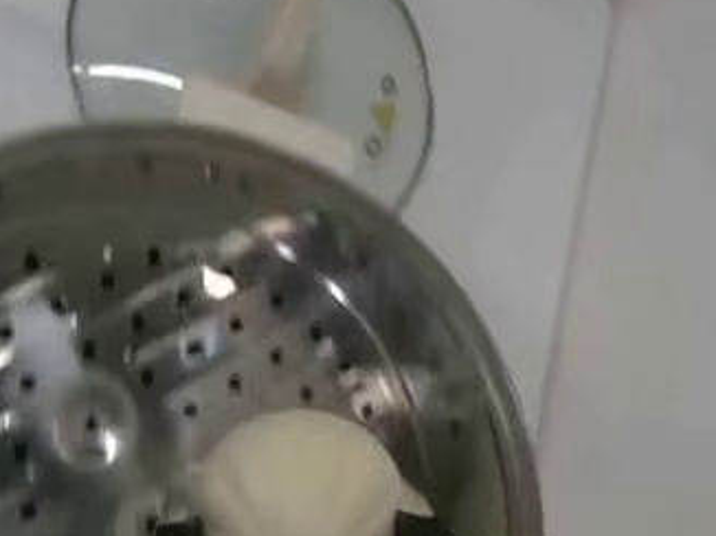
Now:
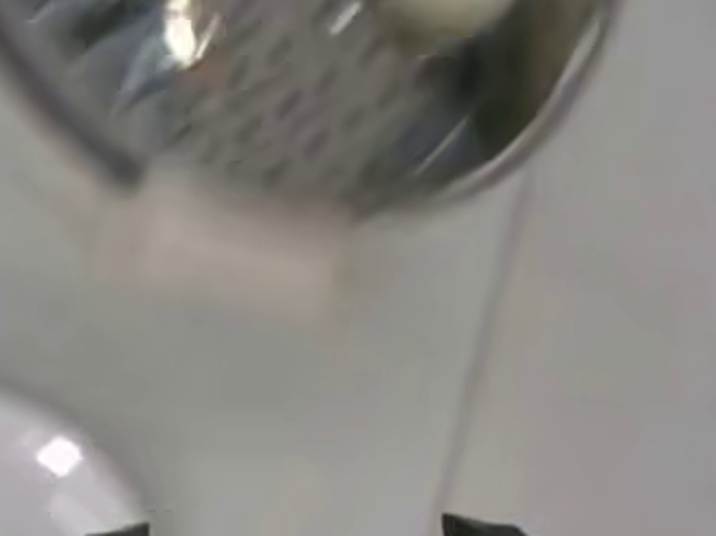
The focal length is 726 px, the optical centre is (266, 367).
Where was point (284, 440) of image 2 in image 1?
out of view
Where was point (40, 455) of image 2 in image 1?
out of view
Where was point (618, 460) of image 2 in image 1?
out of view
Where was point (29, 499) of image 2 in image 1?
out of view
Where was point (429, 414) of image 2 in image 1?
out of view
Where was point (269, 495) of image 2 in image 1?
out of view
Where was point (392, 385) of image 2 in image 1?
out of view
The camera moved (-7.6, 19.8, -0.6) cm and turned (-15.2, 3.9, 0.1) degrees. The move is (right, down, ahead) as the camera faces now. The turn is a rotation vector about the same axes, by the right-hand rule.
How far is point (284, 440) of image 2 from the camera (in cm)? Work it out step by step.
In image 1: out of view, so can't triangulate
Depth ≈ 51.2 cm
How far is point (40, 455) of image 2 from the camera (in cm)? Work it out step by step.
In image 1: out of view, so can't triangulate
Depth ≈ 43.7 cm
